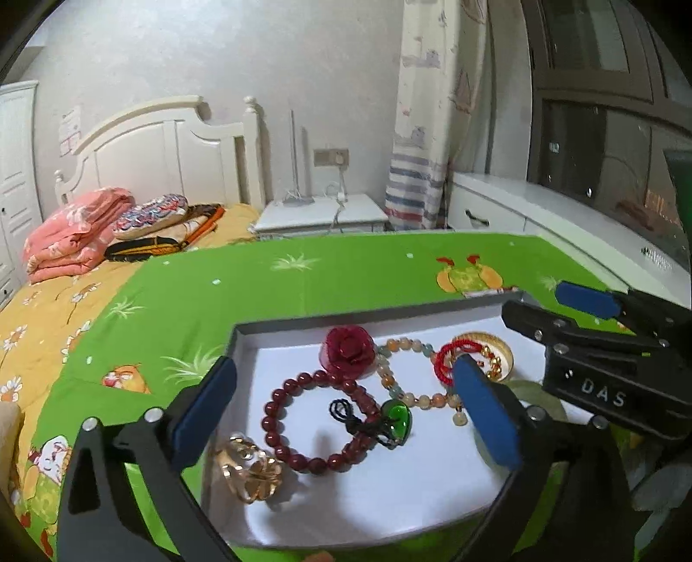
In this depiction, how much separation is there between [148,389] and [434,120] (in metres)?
1.050

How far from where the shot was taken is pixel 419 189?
0.992m

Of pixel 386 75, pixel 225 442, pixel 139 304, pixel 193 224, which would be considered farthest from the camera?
pixel 386 75

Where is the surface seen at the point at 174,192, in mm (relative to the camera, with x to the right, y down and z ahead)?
(-911, -492, 1159)

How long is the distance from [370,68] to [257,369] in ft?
4.671

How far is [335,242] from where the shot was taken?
42.1cm

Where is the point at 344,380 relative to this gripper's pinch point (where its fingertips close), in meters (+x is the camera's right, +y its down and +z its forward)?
(0.000, 0.036, 0.059)

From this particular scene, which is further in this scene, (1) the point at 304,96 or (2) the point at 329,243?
(1) the point at 304,96

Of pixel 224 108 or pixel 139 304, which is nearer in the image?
pixel 139 304

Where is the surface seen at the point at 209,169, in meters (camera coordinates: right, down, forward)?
(-0.687, -0.581, 1.136)

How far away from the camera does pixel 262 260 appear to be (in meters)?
0.378

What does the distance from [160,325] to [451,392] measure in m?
0.303

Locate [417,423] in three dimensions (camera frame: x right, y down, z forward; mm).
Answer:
(50, 96, 162)

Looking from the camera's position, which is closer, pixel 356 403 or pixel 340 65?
pixel 356 403

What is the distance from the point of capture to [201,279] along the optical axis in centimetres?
33.6

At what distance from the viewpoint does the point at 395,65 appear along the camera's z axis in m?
1.009

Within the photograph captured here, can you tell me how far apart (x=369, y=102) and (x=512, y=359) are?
4.404 feet

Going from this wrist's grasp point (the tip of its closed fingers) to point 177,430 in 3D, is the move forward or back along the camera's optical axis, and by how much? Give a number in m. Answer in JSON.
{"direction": "back", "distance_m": 0.070}

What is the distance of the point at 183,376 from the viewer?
0.195m

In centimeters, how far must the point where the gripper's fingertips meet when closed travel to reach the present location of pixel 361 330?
8.1

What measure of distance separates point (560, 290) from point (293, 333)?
0.224m

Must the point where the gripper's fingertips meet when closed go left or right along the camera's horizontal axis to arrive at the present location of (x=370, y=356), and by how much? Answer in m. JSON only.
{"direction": "right", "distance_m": 0.020}

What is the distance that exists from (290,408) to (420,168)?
3.356ft

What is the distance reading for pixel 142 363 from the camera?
20.0 cm

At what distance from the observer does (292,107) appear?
1.078 m

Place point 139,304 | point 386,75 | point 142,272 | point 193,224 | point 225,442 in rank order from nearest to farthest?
1. point 225,442
2. point 139,304
3. point 142,272
4. point 193,224
5. point 386,75

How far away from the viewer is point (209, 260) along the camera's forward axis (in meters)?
0.387
